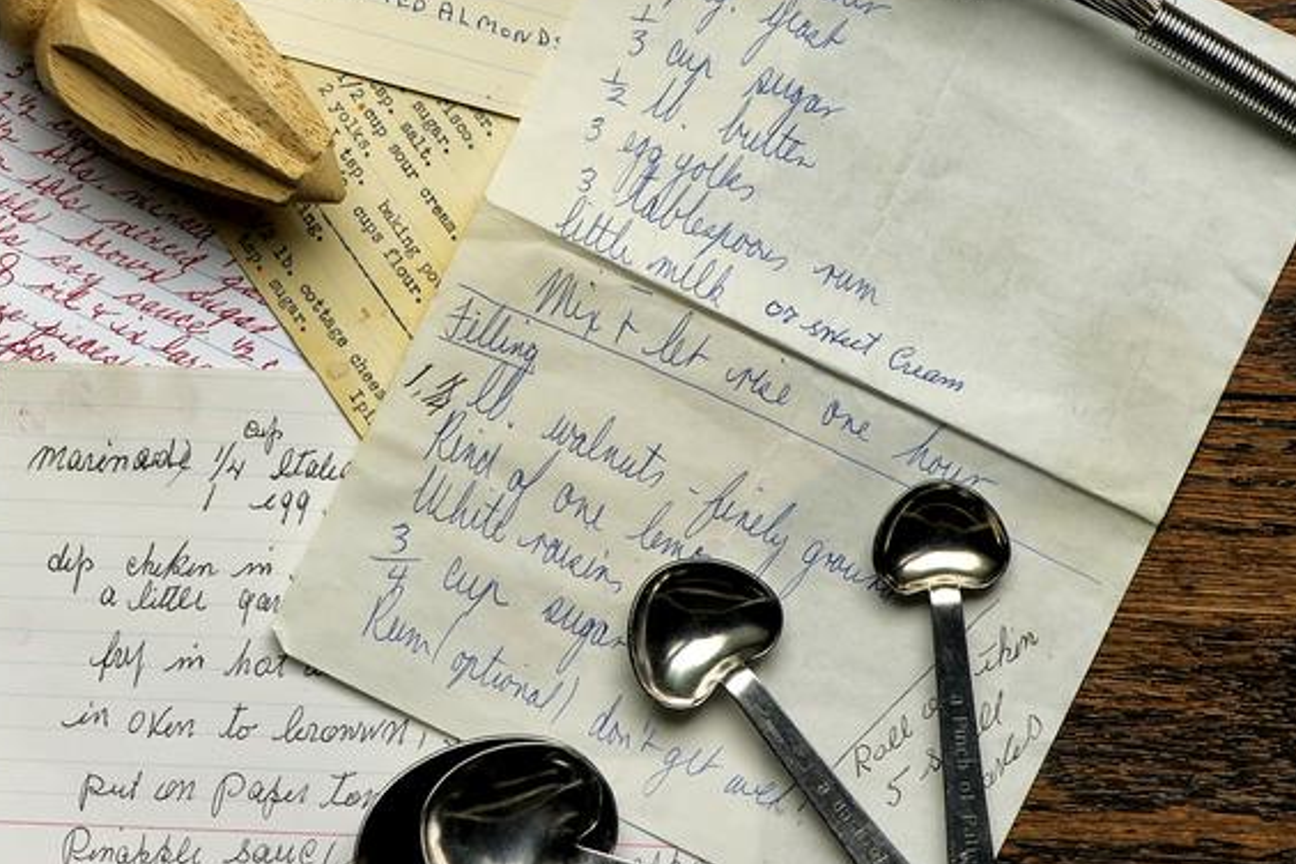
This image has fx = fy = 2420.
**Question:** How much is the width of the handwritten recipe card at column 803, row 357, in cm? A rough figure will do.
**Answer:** Maybe 16 centimeters.

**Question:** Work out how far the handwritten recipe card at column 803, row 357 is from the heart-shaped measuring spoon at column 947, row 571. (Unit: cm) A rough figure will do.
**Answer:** Roughly 5 centimeters in a straight line.

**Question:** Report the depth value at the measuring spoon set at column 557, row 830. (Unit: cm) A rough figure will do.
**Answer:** About 48 centimeters.

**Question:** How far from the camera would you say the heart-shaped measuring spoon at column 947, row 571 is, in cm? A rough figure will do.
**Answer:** I'd estimate 48 centimeters.

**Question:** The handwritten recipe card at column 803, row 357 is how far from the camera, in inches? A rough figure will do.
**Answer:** 19 inches from the camera.

